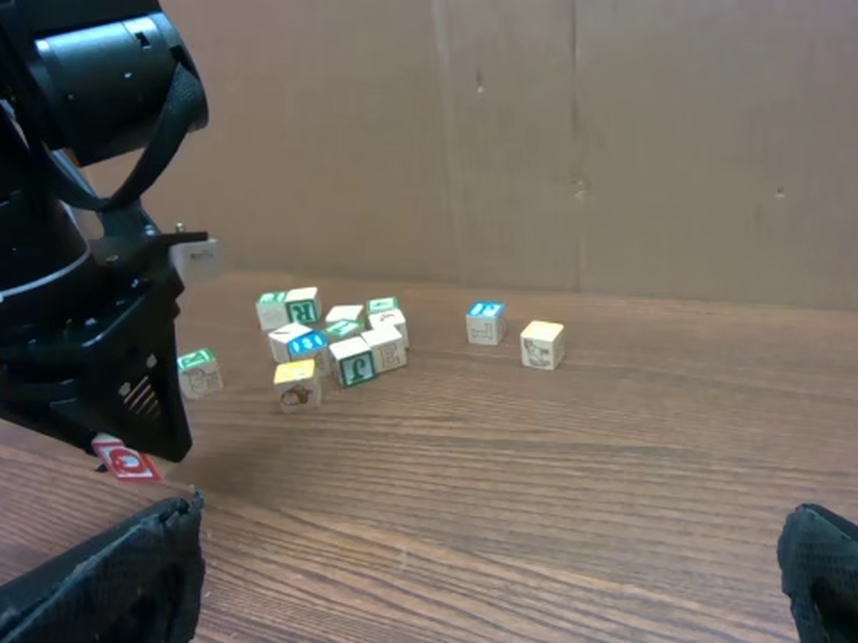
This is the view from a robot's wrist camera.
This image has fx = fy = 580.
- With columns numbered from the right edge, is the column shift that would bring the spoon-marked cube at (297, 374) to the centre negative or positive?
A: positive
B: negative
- B
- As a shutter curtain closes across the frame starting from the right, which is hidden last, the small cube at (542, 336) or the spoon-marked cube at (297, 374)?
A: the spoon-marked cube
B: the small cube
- A
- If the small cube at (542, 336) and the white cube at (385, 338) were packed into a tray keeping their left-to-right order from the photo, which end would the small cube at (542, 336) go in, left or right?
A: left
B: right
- B
